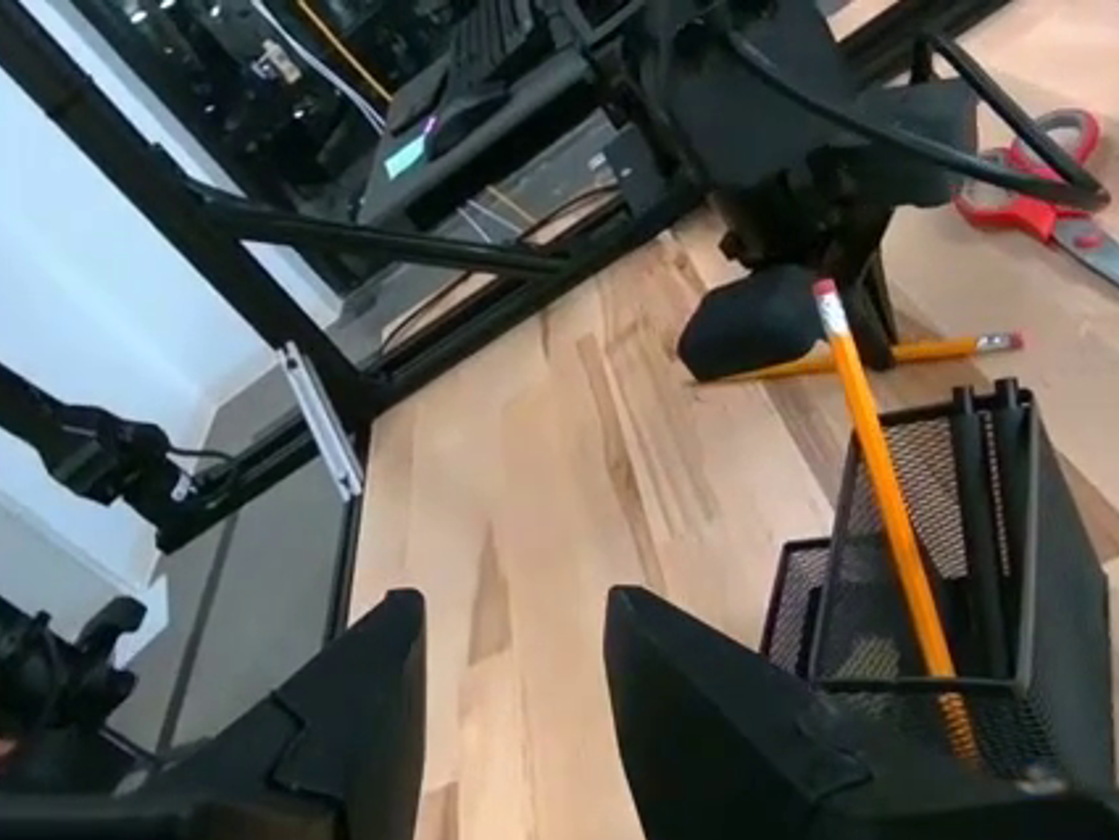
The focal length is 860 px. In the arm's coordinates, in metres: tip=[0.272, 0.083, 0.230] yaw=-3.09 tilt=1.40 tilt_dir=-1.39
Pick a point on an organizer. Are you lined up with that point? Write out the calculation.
Organizer: at (1028, 707)
Going straight down, the gripper lands: below the image
Gap right in the image ≈ 0.053 m
Gap up in the image ≈ 0.063 m
Image right, in the arm's axes = (cos(yaw), sin(yaw)) = (cos(-3.09), sin(-3.09)) = (-0.999, -0.052)
Image up, in the arm's axes = (-sin(yaw), cos(yaw)) = (0.052, -0.999)
Move = gap right × image right + gap up × image up = 0.053 × (-0.999, -0.052) + 0.063 × (0.052, -0.999) = (-0.050, -0.066) m
Goal = tip + move = (0.272, 0.083) + (-0.050, -0.066) = (0.222, 0.017) m
Distance to move = √((-0.050)² + (-0.066)²) = 0.083 m
Lined up (within 0.02 m)? 0.083 ≥ 0.02, so no
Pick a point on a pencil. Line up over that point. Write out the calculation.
Pencil: at (859, 396)
Going straight down, the gripper lands: below the image
Gap right in the image ≈ 0.067 m
Gap up in the image ≈ 0.172 m
Image right, in the arm's axes = (cos(yaw), sin(yaw)) = (cos(-3.09), sin(-3.09)) = (-0.999, -0.052)
Image up, in the arm's axes = (-sin(yaw), cos(yaw)) = (0.052, -0.999)
Move = gap right × image right + gap up × image up = 0.067 × (-0.999, -0.052) + 0.172 × (0.052, -0.999) = (-0.058, -0.175) m
Goal = tip + move = (0.272, 0.083) + (-0.058, -0.175) = (0.214, -0.092) m
Distance to move = √((-0.058)² + (-0.175)²) = 0.184 m
Already lined up (within 0.02 m)? 0.184 ≥ 0.02, so no
